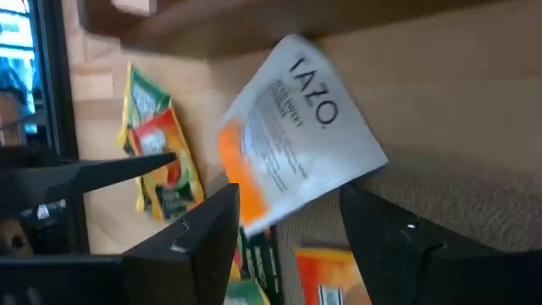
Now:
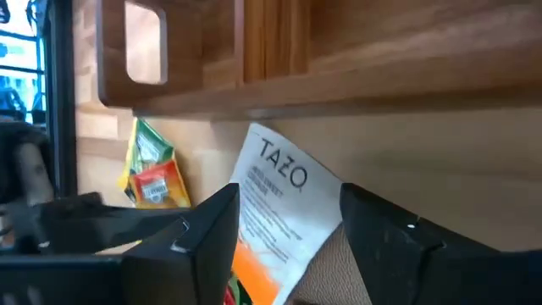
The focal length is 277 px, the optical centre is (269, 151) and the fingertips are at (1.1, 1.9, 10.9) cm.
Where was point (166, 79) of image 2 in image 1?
[155, 8]
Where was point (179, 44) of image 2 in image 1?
out of view
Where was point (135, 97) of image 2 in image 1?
[122, 27]
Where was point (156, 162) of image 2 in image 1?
[152, 113]
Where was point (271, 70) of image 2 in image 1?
out of view
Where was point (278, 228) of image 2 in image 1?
[286, 158]
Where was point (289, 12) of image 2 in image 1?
out of view
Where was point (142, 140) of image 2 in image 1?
[137, 91]
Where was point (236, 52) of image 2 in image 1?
out of view
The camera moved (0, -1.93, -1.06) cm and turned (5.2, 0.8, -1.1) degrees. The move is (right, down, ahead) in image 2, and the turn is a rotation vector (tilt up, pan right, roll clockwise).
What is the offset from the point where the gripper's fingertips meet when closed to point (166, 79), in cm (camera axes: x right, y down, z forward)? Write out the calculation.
Match in image 1: (155, 8)
Lens distortion: small
Without the rotation = (155, 8) rotated by (-5.2, -0.8, 1.1) degrees = (158, 36)
Parallax in y = 36 - 79 = -43 px
Pixels from centre = 36 - 151 = -115 px
Depth = (focal length * move down - pixels from centre * move ahead) / parallax = (277 * (-1.93) - (-115) * (-1.06)) / (-43) = (-534.61 - 121.9) / (-43) = -656.51 / (-43) = 15.3 cm
Right of the camera = (x - centre x) * depth / focal length = (166 - 269) * 15.3 / 277 = -5.7 cm
Down from the camera = (y - centre y) * depth / focal length = (79 - 151) * 15.3 / 277 = -4.0 cm
Offset = (right, down, depth) - fingertips = (-5.7, -4.0, 15.3) - (1.1, 1.9, 10.9) = (-6.8, -5.9, 4.4) cm
If I closed now, would that point be between the fingertips? no
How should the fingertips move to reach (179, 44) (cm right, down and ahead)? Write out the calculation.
Match in image 1: out of view, so can't triangulate
Depth by eye: about 15.7 cm
Right of the camera = (x - centre x) * depth / focal length = (179 - 269) * 15.7 / 277 = -5.1 cm
Down from the camera = (y - centre y) * depth / focal length = (44 - 151) * 15.7 / 277 = -6.1 cm
Offset = (right, down, depth) - fingertips = (-5.1, -6.1, 15.7) - (1.1, 1.9, 10.9) = (-6.2, -8.0, 4.8) cm
If I closed now, would that point be between the fingertips? no
